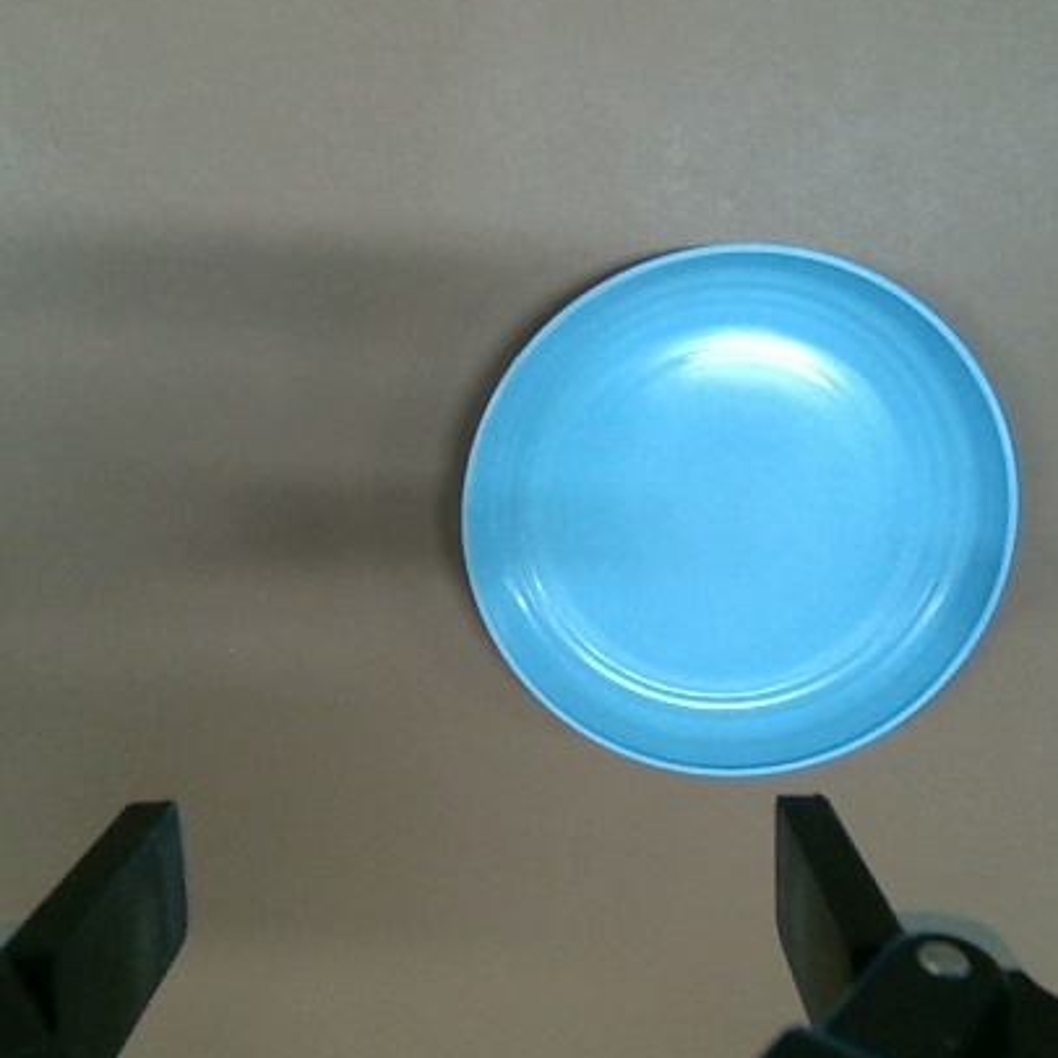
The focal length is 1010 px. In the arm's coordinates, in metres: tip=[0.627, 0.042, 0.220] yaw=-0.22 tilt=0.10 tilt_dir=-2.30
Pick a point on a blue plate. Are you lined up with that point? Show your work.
Blue plate: at (743, 509)
Spot straight below the gripper: (540, 490)
Error right in the image ≈ 0.076 m
Error up in the image ≈ -0.009 m
Image right, in the arm's axes = (cos(yaw), sin(yaw)) = (cos(-0.22), sin(-0.22)) = (0.976, -0.218)
Image up, in the arm's axes = (-sin(yaw), cos(yaw)) = (0.218, 0.976)
Move = error right × image right + error up × image up = 0.076 × (0.976, -0.218) + (-0.009) × (0.218, 0.976) = (0.072, -0.025) m
New position = tip + move = (0.627, 0.042) + (0.072, -0.025) = (0.699, 0.017) m
Length of the move = √(0.072² + (-0.025)²) = 0.076 m
Lined up (within 0.02 m)? 0.076 ≥ 0.02, so no
